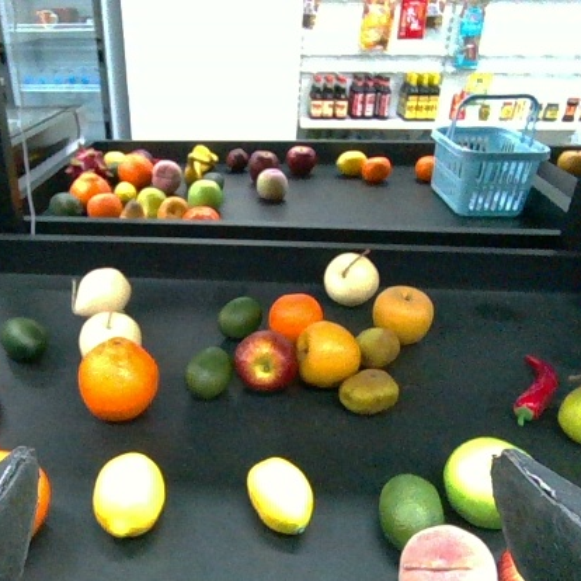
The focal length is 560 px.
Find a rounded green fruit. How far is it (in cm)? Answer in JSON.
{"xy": [23, 336], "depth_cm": 78.9}
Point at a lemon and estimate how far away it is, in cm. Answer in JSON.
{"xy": [128, 490], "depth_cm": 53.2}
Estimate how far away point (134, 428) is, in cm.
69.4
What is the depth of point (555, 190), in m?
1.453
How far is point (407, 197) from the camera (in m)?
1.657
